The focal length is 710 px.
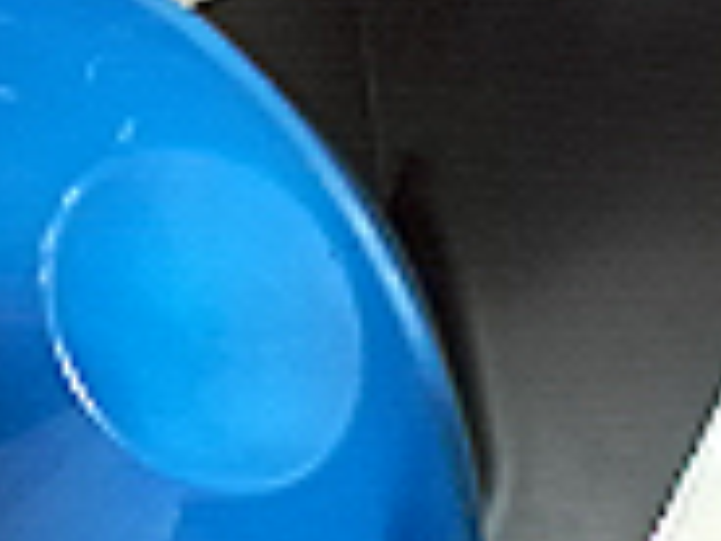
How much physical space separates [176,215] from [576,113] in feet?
0.98

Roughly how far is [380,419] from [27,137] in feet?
0.36

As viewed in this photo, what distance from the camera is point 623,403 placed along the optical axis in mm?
386

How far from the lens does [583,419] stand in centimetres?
39.2

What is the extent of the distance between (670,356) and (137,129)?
12.26 inches

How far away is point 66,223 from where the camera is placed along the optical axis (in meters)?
0.19

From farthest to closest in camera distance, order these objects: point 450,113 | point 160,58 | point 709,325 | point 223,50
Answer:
point 450,113 > point 709,325 > point 160,58 > point 223,50

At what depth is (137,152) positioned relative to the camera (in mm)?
171

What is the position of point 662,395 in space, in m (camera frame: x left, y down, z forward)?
(-0.154, 0.065, 0.379)

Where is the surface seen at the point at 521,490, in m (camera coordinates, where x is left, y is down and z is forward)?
(-0.088, 0.122, 0.399)

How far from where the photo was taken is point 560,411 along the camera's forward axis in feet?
1.30

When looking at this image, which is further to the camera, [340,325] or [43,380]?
[43,380]

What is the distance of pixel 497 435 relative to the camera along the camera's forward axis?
406 mm

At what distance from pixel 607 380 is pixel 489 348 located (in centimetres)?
6.4

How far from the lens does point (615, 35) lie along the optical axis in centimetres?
40.9

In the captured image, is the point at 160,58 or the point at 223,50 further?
the point at 160,58

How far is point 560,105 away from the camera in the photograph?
1.366 feet

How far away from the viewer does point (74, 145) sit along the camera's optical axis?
172 millimetres

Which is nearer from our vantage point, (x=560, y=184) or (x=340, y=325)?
(x=340, y=325)

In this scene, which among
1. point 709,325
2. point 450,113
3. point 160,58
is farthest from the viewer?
point 450,113

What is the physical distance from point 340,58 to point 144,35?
381 mm

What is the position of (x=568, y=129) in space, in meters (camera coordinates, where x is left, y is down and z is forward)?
(-0.116, -0.080, 0.414)
